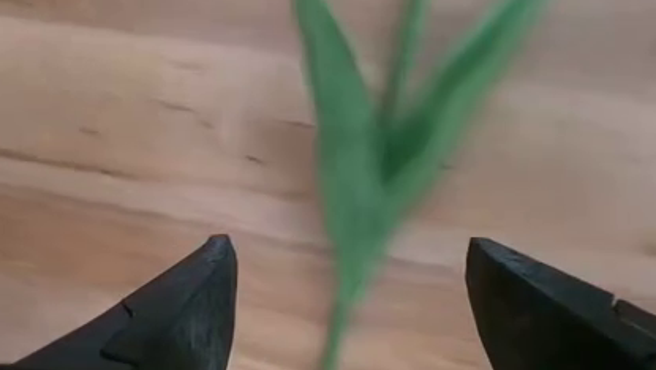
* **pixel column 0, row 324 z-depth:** 18.8 centimetres.
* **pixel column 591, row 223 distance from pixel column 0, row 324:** 20.9 centimetres.
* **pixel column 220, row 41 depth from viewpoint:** 15.1 centimetres.
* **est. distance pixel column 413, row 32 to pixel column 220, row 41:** 5.7 centimetres.
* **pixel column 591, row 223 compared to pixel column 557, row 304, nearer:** Pixel column 557, row 304.
